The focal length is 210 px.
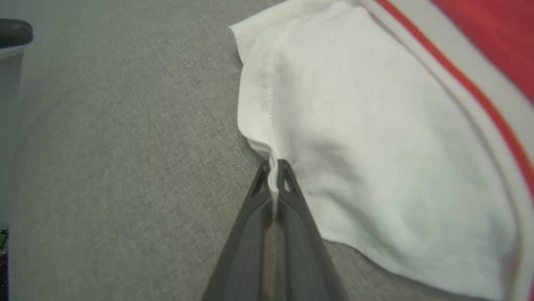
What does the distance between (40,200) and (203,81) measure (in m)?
0.115

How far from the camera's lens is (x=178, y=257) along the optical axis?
8.7cm

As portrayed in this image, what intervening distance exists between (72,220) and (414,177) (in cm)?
15.8

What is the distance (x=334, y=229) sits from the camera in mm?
84

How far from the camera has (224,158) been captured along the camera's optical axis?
0.358 feet

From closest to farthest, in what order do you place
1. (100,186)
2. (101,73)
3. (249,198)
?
(249,198), (100,186), (101,73)

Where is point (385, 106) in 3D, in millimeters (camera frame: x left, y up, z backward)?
(-51, 19, -86)

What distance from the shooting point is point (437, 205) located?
0.078 metres

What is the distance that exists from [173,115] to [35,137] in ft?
0.318

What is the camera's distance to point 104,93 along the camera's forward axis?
0.142 metres

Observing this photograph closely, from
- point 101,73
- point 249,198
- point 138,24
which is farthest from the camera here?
point 138,24

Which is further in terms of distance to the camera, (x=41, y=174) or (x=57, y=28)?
(x=57, y=28)

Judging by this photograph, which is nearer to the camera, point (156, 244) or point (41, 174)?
point (156, 244)

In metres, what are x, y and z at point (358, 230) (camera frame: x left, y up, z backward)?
(-0.037, -0.032, -0.082)

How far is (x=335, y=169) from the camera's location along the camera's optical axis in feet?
0.277

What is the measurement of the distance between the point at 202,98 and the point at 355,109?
92mm

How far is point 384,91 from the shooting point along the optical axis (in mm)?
90

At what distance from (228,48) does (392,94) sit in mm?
124

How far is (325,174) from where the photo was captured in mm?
87

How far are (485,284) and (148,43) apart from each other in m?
0.247

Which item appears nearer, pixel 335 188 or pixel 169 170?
pixel 335 188

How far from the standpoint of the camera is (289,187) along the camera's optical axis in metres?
0.087

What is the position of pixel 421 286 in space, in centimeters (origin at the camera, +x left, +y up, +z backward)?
(-6.0, -5.2, -7.7)
